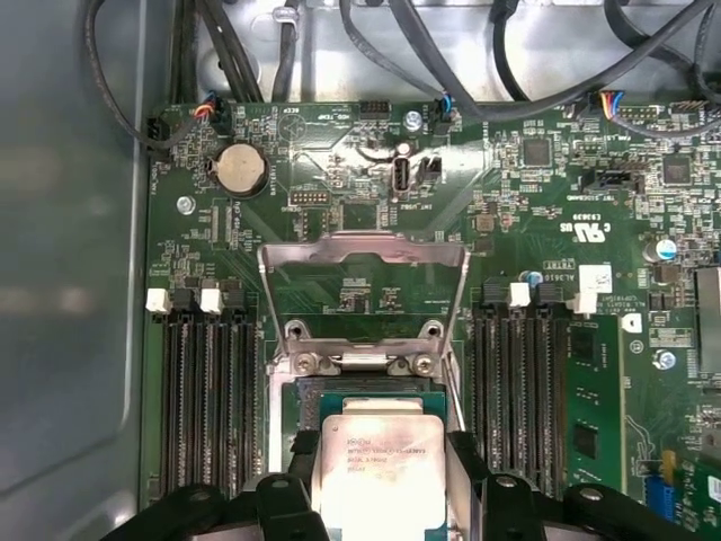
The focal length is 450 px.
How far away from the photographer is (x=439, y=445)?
154mm

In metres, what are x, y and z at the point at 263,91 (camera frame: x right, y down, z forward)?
(-0.044, -0.085, 0.206)

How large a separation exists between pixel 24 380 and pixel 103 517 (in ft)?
0.228

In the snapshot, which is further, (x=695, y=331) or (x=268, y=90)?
(x=268, y=90)

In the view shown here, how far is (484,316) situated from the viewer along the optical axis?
176 millimetres

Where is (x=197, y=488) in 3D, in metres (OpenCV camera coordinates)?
(-0.039, 0.052, 0.109)

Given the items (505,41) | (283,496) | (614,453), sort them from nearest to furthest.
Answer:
1. (283,496)
2. (614,453)
3. (505,41)

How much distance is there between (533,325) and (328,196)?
0.318 feet

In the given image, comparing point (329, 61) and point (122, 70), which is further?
point (329, 61)

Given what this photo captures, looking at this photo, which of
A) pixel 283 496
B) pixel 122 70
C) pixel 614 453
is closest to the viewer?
pixel 283 496

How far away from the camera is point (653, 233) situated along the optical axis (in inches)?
7.19

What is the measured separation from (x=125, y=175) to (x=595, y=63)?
21.0 cm

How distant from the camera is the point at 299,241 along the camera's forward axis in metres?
0.184

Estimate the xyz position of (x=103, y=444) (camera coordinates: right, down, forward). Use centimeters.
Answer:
(-9.1, 6.0, 15.8)

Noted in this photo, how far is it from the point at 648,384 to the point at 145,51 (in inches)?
9.77

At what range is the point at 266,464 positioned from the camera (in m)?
0.177

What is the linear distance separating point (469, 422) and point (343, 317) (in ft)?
0.213

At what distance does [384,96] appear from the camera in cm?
20.1

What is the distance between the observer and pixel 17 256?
12.0 cm

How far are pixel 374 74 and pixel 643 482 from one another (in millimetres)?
205

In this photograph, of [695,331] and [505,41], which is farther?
[505,41]

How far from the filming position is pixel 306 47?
0.206 m

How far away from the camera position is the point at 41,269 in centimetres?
12.8
